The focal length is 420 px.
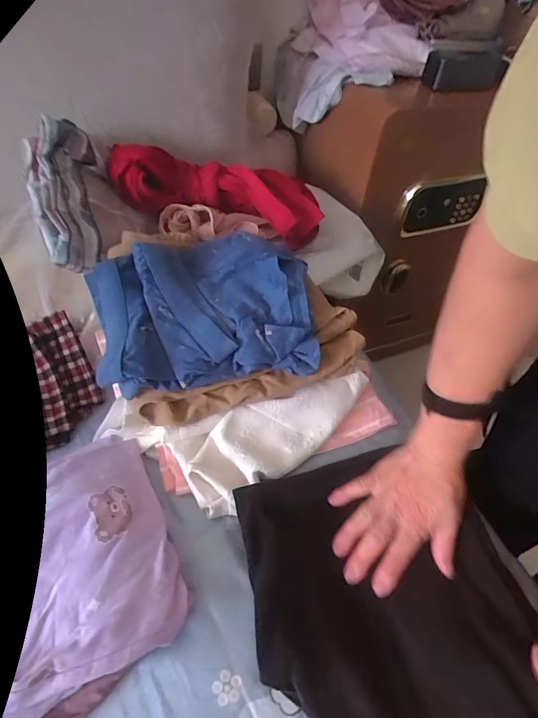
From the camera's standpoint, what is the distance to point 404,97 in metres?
0.771

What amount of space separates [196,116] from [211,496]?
0.621 m

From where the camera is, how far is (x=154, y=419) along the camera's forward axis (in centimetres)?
45.9

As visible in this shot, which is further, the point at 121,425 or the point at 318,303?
the point at 318,303

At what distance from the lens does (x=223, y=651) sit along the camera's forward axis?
0.372 m

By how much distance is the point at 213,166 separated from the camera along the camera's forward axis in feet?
2.360

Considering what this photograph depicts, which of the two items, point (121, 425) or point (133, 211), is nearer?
point (121, 425)

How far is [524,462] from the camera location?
0.478 metres

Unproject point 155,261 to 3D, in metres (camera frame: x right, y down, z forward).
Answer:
(-0.143, -0.122, 0.524)

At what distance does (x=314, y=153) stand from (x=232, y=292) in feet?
1.651

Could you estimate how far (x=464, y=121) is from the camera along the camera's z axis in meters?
0.766

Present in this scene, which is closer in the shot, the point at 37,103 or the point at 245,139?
the point at 37,103

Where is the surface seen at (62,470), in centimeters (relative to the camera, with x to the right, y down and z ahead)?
(-21.1, 11.4, 42.5)

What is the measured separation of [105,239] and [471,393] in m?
0.505

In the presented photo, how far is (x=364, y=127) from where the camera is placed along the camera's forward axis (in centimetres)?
78.2

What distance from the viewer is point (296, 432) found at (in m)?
0.496

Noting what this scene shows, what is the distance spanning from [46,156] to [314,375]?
49.0 cm

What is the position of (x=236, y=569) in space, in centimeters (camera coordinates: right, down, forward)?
(-3.3, 21.0, 41.5)

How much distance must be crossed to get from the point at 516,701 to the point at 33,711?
38.7cm

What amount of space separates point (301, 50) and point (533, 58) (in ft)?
2.548

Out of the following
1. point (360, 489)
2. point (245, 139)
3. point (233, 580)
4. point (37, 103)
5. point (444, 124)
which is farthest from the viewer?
point (245, 139)

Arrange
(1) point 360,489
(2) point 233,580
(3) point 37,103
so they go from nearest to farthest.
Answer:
(2) point 233,580 < (1) point 360,489 < (3) point 37,103

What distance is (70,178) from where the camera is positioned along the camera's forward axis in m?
0.602
